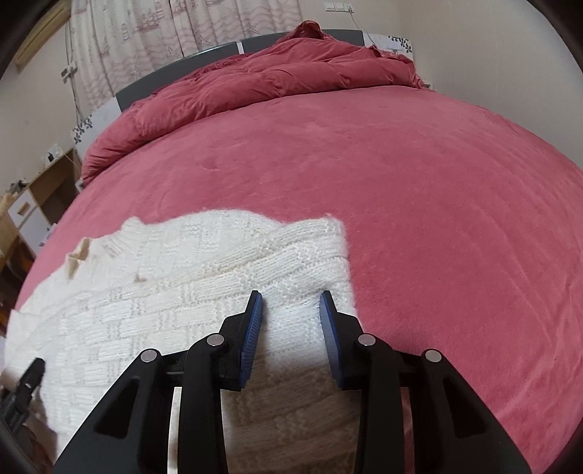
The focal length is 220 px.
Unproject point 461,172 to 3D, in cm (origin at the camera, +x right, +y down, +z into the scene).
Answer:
(21.6, -9.1, 21.5)

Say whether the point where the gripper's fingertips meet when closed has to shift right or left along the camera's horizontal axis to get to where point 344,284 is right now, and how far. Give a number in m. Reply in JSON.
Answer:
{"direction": "right", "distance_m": 0.028}

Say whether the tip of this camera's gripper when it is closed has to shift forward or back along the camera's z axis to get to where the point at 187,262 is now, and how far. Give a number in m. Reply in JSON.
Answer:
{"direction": "forward", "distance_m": 0.027}

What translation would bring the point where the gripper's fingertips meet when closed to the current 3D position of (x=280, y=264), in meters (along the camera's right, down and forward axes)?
(-0.008, -0.025, 0.002)

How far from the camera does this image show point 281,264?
0.427 ft

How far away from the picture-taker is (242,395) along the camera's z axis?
88mm

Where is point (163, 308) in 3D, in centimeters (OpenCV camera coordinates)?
(-8.7, 4.4, 13.2)

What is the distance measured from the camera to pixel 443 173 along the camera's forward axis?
0.714 ft

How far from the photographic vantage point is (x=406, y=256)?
149 mm

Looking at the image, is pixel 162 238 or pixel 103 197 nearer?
pixel 162 238

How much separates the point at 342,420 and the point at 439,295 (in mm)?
99

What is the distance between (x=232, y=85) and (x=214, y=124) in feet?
0.88

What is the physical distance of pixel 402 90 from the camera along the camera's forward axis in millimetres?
663

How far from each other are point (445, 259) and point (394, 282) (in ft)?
0.16

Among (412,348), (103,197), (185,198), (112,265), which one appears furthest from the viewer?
(103,197)

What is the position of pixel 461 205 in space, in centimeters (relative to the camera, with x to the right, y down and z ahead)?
(17.0, -3.9, 17.6)

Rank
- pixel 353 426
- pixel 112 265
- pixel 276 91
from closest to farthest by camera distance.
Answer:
pixel 353 426 < pixel 112 265 < pixel 276 91

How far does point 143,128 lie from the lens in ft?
2.11

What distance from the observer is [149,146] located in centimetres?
62.6

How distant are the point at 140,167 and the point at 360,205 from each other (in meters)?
0.54

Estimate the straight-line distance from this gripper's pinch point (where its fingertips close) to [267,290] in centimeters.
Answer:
1.9

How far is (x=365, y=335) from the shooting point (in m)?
0.08

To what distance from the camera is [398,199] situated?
0.640 ft

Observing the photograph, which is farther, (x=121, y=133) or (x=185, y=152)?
(x=121, y=133)

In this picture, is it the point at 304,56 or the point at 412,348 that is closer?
the point at 412,348

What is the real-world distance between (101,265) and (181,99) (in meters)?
0.80

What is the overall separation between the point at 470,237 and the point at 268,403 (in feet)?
0.63
